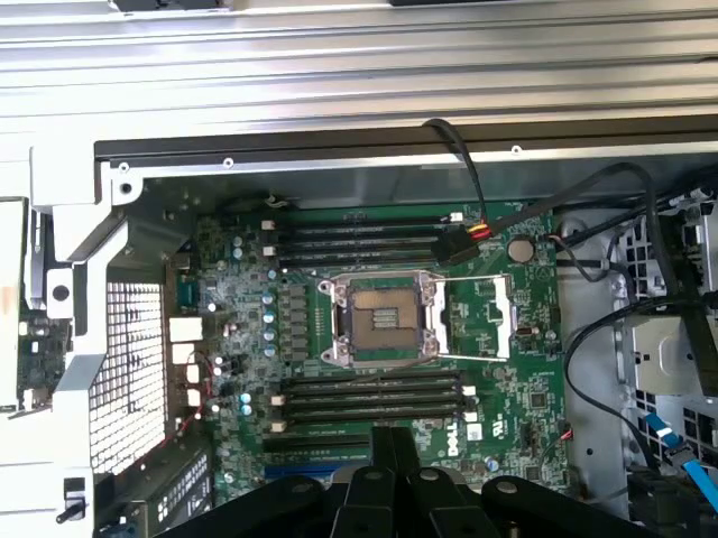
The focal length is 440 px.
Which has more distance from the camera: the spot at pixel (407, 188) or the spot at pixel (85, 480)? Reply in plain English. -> The spot at pixel (407, 188) is further.
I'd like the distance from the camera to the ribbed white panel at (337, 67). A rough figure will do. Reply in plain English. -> Maybe 38 centimeters.
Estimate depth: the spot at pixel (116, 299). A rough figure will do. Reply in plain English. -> That's 26 centimeters.
